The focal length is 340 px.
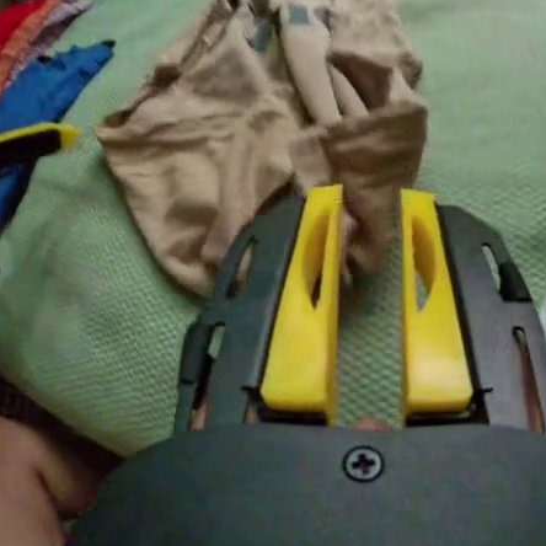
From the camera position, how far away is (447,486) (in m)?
0.044

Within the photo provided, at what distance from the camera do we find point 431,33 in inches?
10.63

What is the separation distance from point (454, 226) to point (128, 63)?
48.2cm

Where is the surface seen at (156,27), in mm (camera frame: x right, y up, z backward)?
(-199, 345, -425)

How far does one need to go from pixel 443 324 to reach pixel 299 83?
26.3 cm

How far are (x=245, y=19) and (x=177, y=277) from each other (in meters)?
0.310

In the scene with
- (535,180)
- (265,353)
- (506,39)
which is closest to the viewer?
(265,353)

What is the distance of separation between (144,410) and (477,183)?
0.293m

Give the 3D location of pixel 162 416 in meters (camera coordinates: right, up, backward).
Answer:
(-0.083, -0.103, -0.241)

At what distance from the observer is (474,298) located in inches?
2.76

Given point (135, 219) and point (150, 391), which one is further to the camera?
point (135, 219)

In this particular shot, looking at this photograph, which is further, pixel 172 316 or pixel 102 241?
pixel 102 241

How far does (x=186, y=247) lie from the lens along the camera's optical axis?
10.73 inches

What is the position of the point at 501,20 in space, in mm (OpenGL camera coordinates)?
(242, 279, -250)

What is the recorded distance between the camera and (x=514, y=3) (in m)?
0.255

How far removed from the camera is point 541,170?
0.613 ft

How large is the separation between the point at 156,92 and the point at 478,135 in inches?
13.35

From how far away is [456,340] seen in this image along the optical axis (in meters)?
0.066

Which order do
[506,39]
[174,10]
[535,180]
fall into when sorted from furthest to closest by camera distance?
[174,10]
[506,39]
[535,180]

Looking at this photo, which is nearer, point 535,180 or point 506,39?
point 535,180

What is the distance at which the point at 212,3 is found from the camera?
35.9cm

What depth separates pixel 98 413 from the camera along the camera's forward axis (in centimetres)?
26.7

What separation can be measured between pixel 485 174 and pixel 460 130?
4.7 centimetres
